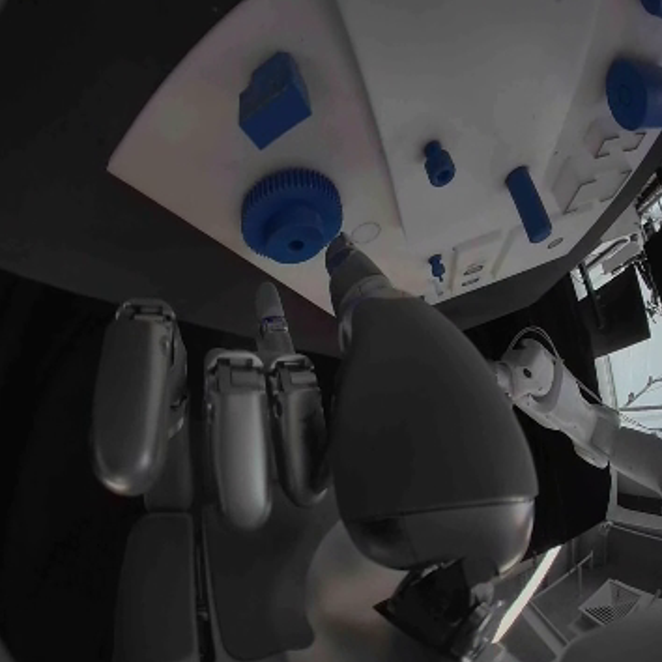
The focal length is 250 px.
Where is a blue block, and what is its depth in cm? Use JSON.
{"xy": [275, 101], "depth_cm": 6.4}
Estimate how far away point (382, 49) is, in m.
0.063
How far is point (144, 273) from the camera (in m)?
0.168
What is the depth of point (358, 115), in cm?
10.0
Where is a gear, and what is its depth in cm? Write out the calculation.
Position in the image: (290, 217)
Opposite edges: (291, 169), (291, 264)
Span in pixels = 264 - 169 = 95 px
Physical span ≈ 4.8 cm
Depth = focal length · physical span / span in pixels = 250 · 4.8 / 95 = 12.6 cm
